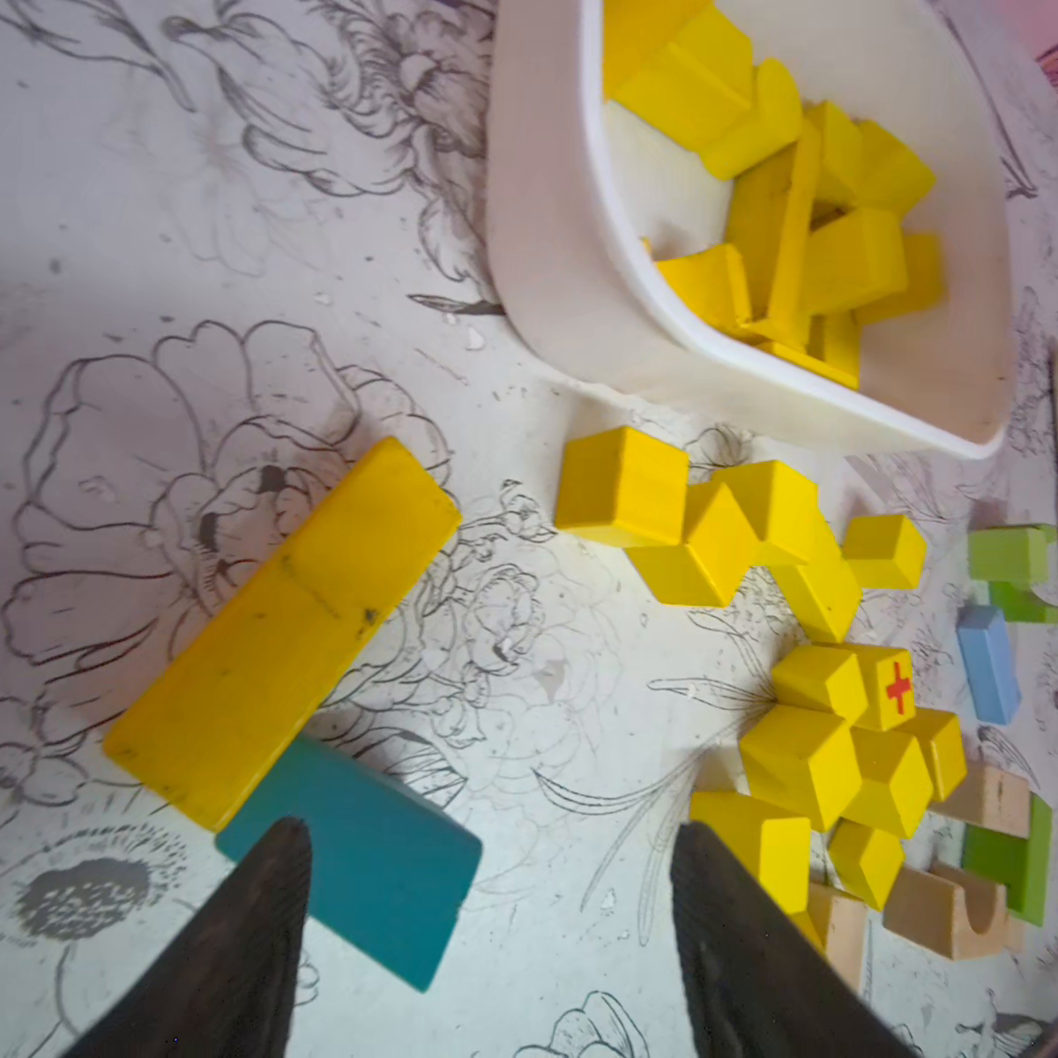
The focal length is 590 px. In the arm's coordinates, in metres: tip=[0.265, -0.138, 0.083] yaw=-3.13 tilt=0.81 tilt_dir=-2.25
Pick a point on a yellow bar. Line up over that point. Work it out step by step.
Yellow bar: pixel (282, 623)
Where the gripper would land: (362, 769)
Offset right in the image: about -0.020 m
Offset up in the image: about 0.033 m
Image right, in the arm's axes = (cos(yaw), sin(yaw)) = (cos(-3.13), sin(-3.13)) = (-1.000, -0.012)
Image up, in the arm's axes = (-sin(yaw), cos(yaw)) = (0.012, -1.000)
Move = offset right * image right + offset up * image up = -0.020 * (-1.000, -0.012) + 0.033 * (0.012, -1.000) = (0.020, -0.033) m
Target = tip + move = (0.265, -0.138) + (0.020, -0.033) = (0.285, -0.171) m
Distance to move = sqrt(0.020^2 + (-0.033)^2) = 0.039 m
Lined up to begin with (within 0.02 m)? 0.039 >= 0.02, so no
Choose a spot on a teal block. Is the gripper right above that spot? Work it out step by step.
Teal block: pixel (354, 870)
Where the gripper would land: (362, 769)
Offset right in the image: about -0.003 m
Offset up in the image: about -0.018 m
Image right, in the arm's axes = (cos(yaw), sin(yaw)) = (cos(-3.13), sin(-3.13)) = (-1.000, -0.012)
Image up, in the arm's axes = (-sin(yaw), cos(yaw)) = (0.012, -1.000)
Move = offset right * image right + offset up * image up = -0.003 * (-1.000, -0.012) + (-0.018) * (0.012, -1.000) = (0.003, 0.018) m
Target = tip + move = (0.265, -0.138) + (0.003, 0.018) = (0.268, -0.120) m
Distance to move = sqrt(0.003^2 + 0.018^2) = 0.018 m
Lined up (within 0.02 m)? 0.018 < 0.02, so yes
